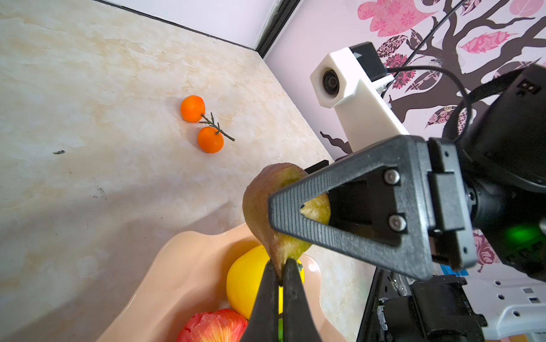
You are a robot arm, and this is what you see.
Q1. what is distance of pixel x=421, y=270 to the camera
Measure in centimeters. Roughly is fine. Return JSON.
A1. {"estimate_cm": 9}

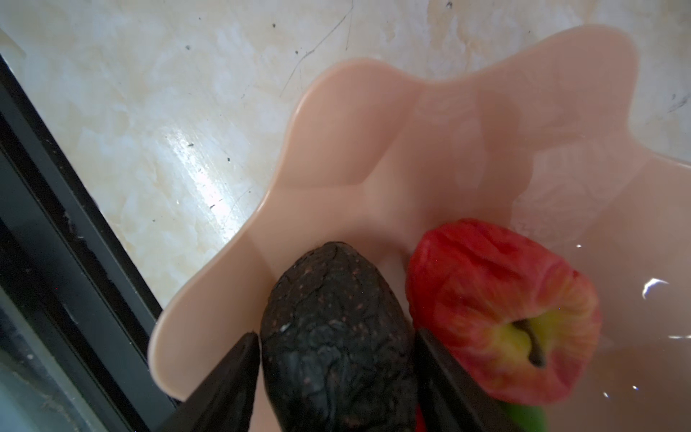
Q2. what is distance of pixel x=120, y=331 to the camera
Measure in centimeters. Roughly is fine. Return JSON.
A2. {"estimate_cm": 14}

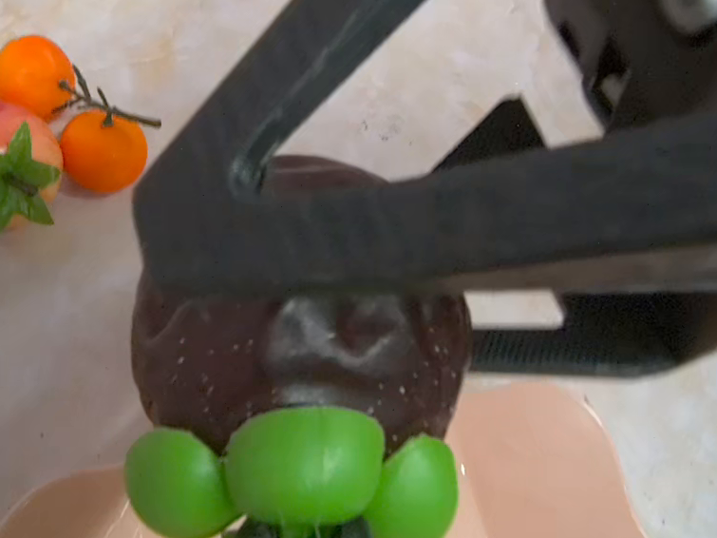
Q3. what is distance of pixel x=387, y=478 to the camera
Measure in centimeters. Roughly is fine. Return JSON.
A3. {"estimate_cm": 10}

